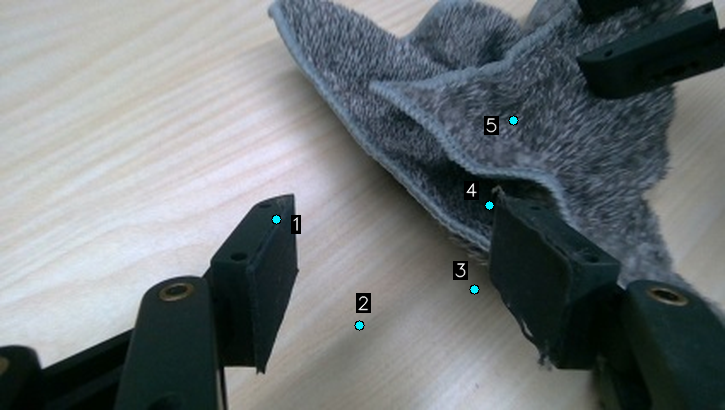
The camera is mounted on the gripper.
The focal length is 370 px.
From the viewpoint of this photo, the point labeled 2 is 14.4 cm away.
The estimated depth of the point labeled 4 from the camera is 14.7 cm.
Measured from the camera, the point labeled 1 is 8.6 cm away.
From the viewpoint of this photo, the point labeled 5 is 16.3 cm away.
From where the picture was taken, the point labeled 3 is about 15.5 cm away.
